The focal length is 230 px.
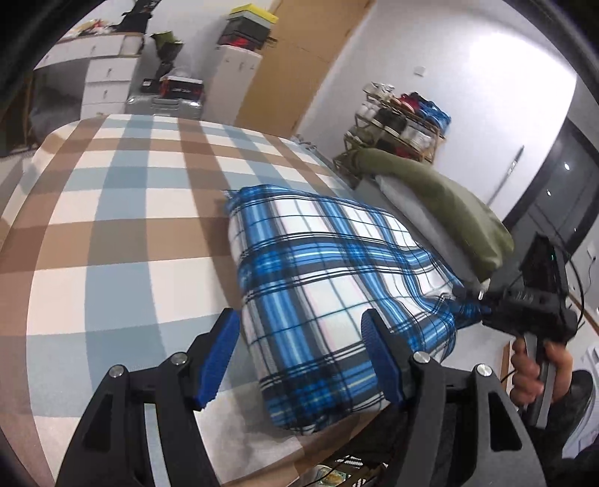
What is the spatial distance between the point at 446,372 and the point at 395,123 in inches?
59.81

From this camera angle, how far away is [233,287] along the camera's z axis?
0.206 meters

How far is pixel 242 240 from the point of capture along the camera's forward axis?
0.188 metres

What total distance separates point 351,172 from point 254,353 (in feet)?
1.523

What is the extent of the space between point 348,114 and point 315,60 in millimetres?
710

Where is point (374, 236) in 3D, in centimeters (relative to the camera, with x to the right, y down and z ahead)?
(8.1, -2.1, 23.7)

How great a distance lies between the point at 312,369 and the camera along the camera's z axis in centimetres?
11.8

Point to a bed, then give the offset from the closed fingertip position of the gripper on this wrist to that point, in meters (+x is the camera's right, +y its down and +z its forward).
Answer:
[112,232], offset (-0.183, -0.058, 0.040)

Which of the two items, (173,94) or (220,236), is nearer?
(220,236)

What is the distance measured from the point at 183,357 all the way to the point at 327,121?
8.219 feet

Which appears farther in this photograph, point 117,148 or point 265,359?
point 117,148

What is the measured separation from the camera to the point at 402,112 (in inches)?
44.27

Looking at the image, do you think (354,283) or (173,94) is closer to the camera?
(354,283)

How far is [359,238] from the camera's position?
22.1 centimetres

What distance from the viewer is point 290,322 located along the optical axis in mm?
137

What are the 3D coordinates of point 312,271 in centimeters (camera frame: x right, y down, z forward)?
(0.9, 1.1, 16.6)

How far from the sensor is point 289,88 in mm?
1843

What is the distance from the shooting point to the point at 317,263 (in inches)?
6.80
